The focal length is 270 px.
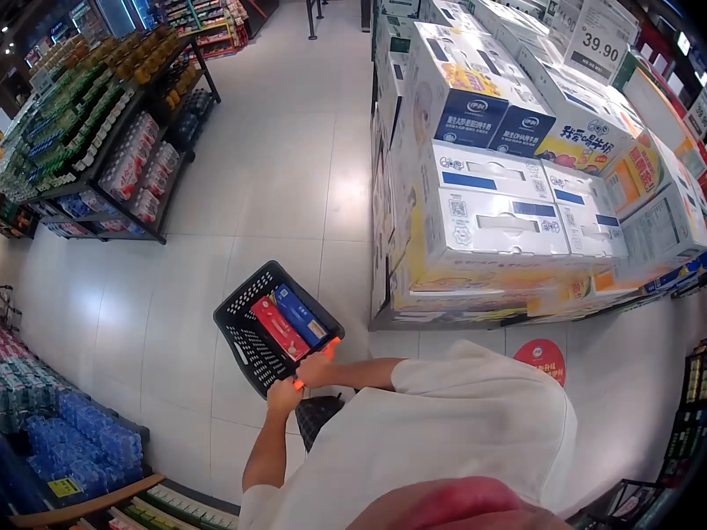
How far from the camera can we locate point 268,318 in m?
1.200

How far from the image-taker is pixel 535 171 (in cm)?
37.6

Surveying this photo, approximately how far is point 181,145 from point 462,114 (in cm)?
218.7

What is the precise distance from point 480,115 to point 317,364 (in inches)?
24.38

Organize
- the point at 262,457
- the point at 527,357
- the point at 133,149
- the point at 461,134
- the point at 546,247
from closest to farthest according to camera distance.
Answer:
the point at 546,247 < the point at 461,134 < the point at 262,457 < the point at 133,149 < the point at 527,357

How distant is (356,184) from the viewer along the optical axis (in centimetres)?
183.1

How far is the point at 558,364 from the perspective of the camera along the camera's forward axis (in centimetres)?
141.4

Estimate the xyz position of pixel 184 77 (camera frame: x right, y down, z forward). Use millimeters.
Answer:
(-1373, -1550, 1542)

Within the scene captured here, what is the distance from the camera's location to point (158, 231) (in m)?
1.609

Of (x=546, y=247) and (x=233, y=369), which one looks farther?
(x=233, y=369)

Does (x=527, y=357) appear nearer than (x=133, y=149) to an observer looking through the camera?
No

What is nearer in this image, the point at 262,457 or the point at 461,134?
the point at 461,134

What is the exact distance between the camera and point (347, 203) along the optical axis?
182.5 cm

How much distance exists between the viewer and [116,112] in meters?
0.981

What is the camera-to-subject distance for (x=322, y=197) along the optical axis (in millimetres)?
1816

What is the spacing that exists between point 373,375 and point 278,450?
10.28 inches

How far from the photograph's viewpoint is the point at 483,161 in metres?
0.376

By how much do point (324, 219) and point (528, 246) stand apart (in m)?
1.518

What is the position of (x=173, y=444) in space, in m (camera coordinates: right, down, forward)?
(-1.095, 1.170, 1.169)

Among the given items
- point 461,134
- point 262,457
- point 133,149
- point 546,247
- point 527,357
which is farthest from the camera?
point 527,357

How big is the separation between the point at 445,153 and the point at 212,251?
164.5cm

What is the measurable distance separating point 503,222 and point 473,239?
65 millimetres

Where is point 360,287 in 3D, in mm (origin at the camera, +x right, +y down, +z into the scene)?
(44, 134, 1624)
